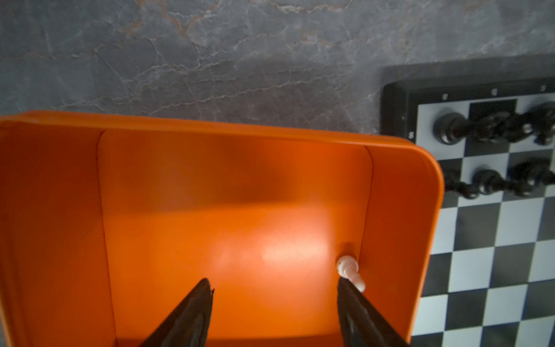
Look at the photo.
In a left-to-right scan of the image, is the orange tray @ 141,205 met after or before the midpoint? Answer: before
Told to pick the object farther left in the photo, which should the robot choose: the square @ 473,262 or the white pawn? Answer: the white pawn
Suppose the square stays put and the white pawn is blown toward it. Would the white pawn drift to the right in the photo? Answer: yes
